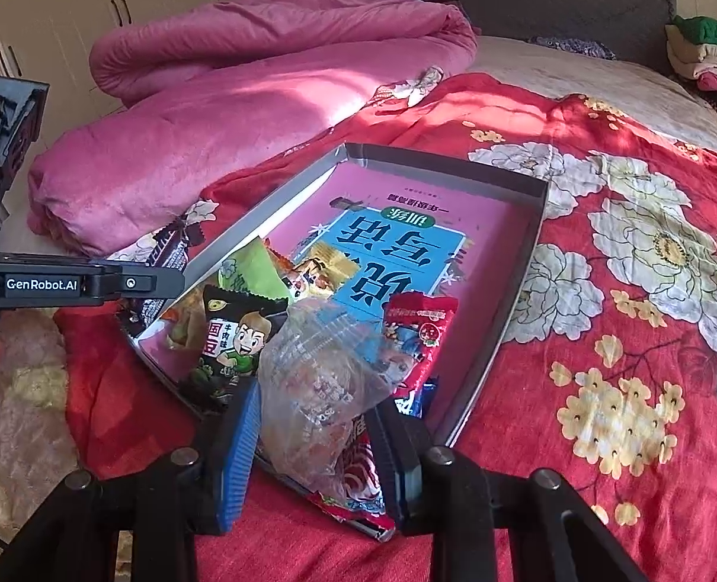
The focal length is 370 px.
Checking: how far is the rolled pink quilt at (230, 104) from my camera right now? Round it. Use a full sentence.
Judging by eye, the rolled pink quilt at (230, 104) is 43 cm from the camera.
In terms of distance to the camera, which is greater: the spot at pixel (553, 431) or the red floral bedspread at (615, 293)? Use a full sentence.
Of the spot at pixel (553, 431) and the red floral bedspread at (615, 293), the more distant from the viewpoint is the red floral bedspread at (615, 293).
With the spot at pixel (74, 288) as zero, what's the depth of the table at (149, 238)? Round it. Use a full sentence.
The camera can't see the table from here.
